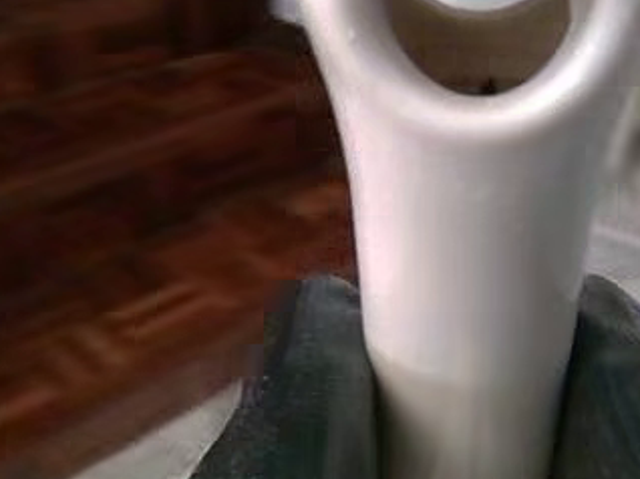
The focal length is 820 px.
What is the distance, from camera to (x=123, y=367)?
3.225ft

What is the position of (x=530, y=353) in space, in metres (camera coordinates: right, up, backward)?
(0.019, -0.010, -0.072)

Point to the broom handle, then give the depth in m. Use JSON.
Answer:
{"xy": [467, 302], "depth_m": 0.068}

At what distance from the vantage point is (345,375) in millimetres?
78

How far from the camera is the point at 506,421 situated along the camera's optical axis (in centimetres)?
7.6

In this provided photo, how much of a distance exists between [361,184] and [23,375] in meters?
0.981

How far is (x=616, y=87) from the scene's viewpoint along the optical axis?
0.194 ft

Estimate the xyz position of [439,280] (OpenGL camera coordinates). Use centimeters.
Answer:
(1.0, -0.3, -6.8)

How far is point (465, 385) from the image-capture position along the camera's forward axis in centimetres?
7.3

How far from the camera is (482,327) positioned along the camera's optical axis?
69mm

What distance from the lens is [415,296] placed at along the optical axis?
0.070 metres

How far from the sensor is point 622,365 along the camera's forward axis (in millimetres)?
77
